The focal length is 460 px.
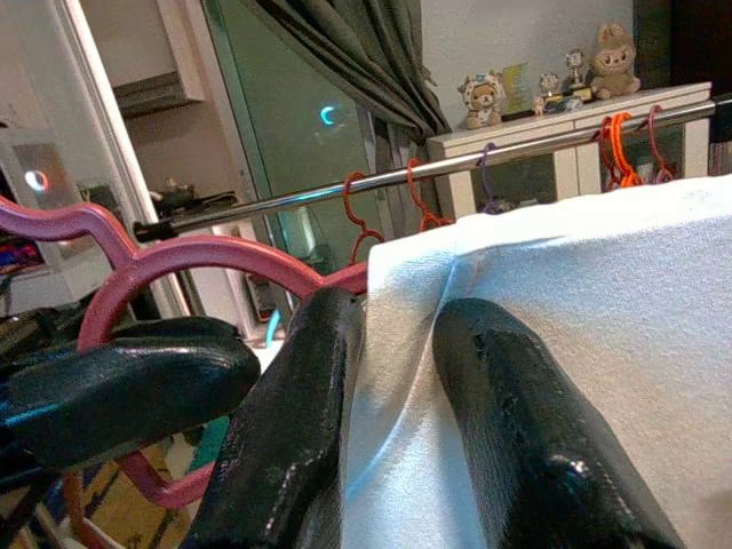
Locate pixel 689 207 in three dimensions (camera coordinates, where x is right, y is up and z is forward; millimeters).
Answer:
(67, 13, 95)

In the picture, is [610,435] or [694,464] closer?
[610,435]

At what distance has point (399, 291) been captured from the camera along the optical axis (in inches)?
3.95

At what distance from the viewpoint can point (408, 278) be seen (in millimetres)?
100

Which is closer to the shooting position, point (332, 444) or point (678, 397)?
point (332, 444)

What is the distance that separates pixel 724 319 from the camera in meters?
0.10

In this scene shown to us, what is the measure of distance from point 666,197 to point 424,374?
6.5 centimetres

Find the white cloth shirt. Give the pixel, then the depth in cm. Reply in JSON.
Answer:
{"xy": [595, 333], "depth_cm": 9.9}

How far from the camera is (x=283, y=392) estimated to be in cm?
6.3

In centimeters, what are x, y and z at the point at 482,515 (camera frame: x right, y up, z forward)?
(1.8, -3.7, 6.9)

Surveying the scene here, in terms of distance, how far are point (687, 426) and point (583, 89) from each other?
1330 mm

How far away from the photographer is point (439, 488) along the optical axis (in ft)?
0.34

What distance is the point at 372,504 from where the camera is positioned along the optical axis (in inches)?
4.22

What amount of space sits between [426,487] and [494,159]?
549 millimetres

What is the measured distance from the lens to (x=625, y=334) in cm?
9.8

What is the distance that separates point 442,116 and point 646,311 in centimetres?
128.3

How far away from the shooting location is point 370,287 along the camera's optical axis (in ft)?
0.34

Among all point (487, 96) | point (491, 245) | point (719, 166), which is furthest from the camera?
point (487, 96)
